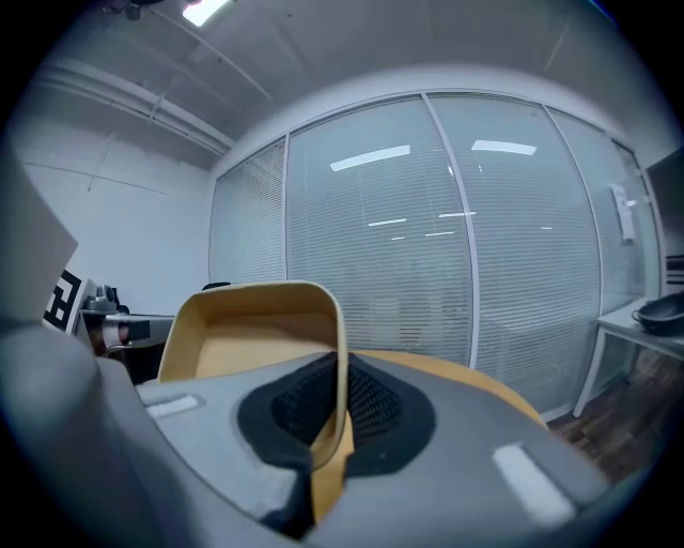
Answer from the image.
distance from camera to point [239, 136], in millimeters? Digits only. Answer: 1375
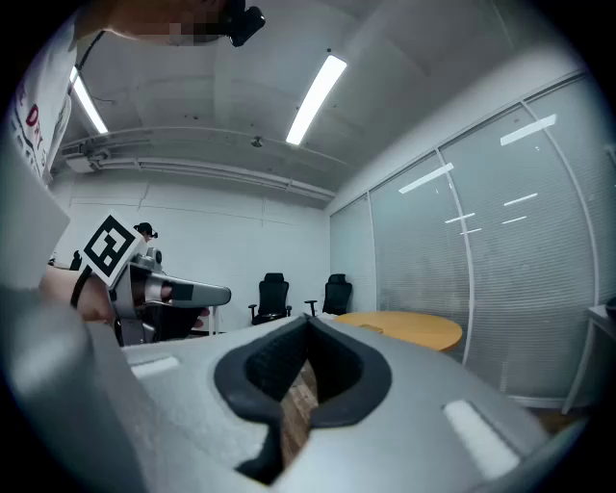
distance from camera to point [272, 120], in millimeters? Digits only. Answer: 1972
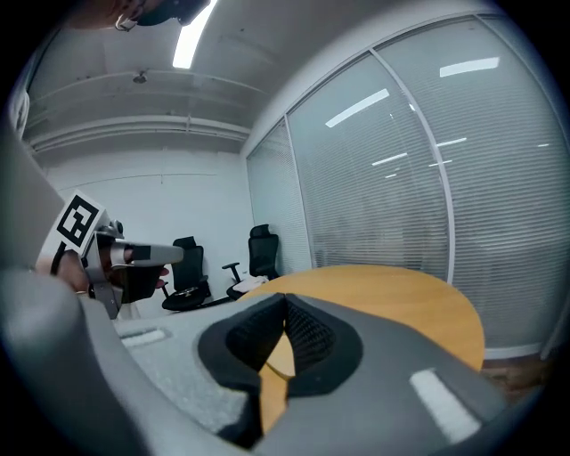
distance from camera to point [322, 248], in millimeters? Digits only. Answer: 1189
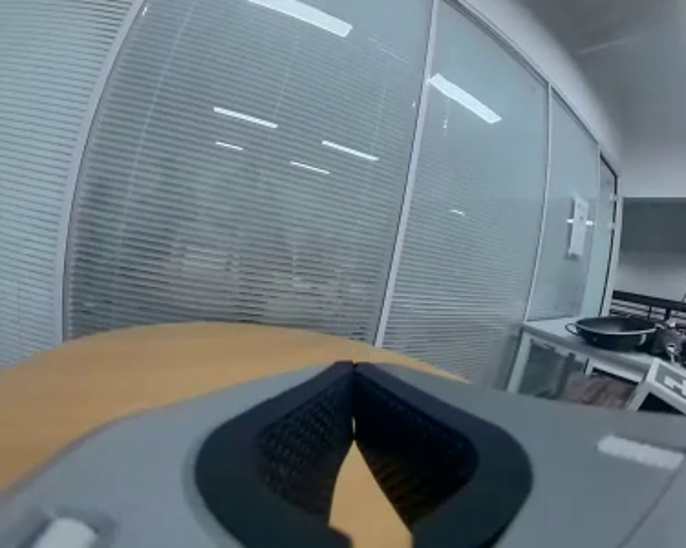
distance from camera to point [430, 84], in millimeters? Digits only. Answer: 979
